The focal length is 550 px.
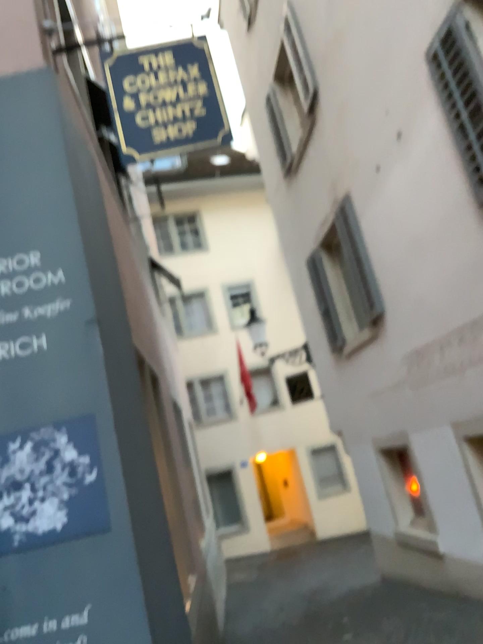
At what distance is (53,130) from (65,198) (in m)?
0.41

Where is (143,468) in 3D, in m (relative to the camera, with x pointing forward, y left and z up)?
(2.84, 0.50, -0.80)

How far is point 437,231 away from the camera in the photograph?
15.7ft

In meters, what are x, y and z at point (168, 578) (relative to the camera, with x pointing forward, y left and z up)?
(2.85, 0.37, -1.38)

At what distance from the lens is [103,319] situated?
2.70m

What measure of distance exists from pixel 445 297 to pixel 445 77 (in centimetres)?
182

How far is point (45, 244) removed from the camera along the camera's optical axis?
2.73 m

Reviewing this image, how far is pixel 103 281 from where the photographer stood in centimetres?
294

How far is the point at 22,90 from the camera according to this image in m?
2.98

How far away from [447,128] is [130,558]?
383 cm

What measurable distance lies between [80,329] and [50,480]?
2.26ft

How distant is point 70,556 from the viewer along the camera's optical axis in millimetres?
2295

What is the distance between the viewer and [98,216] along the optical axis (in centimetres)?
334

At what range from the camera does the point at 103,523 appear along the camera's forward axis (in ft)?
7.66

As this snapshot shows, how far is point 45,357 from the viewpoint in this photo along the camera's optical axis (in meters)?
2.56

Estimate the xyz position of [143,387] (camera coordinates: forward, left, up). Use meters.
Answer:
(4.62, 0.82, -0.61)

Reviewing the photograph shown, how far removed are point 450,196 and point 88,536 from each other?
12.3 ft
